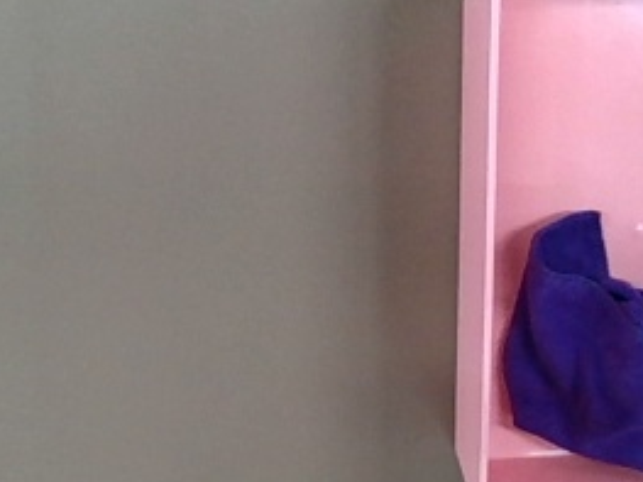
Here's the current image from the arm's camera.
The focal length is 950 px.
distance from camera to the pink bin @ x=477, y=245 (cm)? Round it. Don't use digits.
Fifty-three centimetres.
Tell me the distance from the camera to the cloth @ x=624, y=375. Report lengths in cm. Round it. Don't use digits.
Fifty-five centimetres.
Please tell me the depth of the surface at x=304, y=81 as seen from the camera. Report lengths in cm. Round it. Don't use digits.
Fifty-six centimetres.
